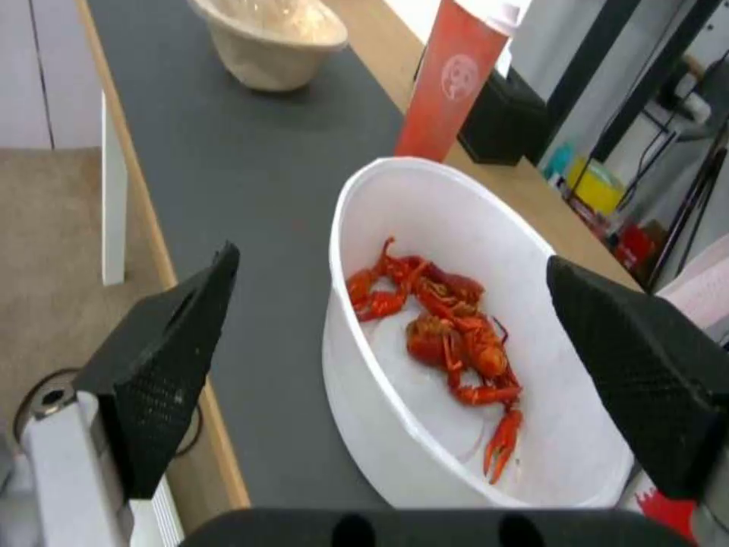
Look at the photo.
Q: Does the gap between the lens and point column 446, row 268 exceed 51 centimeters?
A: no
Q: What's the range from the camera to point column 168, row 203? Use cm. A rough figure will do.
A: 32 centimeters
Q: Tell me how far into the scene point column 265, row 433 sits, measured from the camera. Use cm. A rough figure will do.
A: 25 centimeters
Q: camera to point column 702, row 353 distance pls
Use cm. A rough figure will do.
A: 8 centimeters
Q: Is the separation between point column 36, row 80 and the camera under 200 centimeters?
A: yes
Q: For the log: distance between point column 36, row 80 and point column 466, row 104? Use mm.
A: 1460 millimeters
